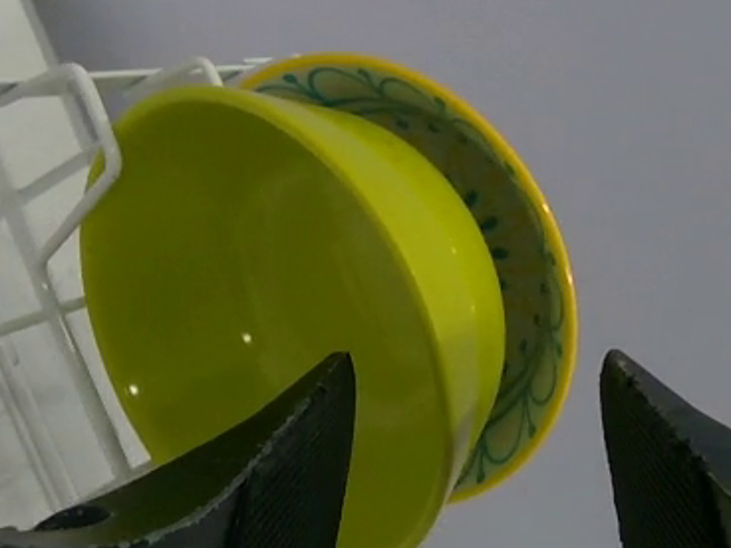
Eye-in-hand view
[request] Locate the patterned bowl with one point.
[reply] (533, 286)
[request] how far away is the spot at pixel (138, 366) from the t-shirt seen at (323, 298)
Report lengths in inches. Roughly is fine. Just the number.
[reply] Not in the image.
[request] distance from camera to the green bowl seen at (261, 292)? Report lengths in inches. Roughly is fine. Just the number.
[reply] 9
